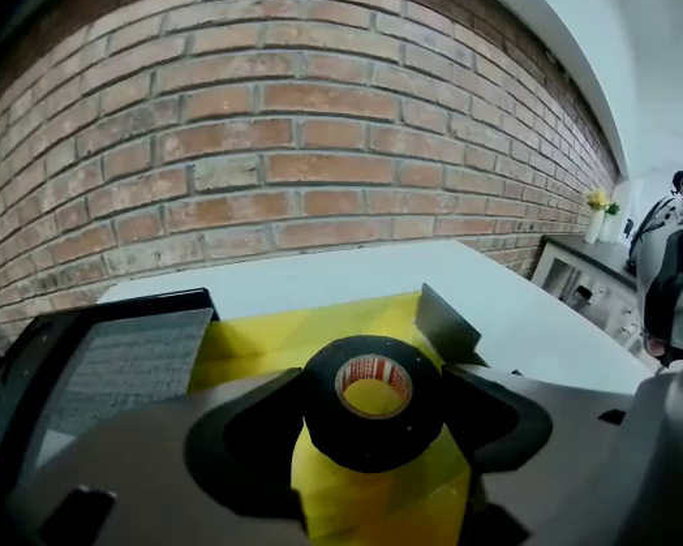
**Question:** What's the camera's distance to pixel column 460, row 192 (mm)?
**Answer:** 399 millimeters

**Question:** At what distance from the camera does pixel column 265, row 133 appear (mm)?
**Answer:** 269 millimeters

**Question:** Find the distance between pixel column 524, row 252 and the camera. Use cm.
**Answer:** 58.9 centimeters

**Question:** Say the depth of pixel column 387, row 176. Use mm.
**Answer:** 348 millimeters

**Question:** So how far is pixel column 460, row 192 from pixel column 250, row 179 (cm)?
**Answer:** 44.6 centimeters

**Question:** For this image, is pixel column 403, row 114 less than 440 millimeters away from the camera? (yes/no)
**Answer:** yes

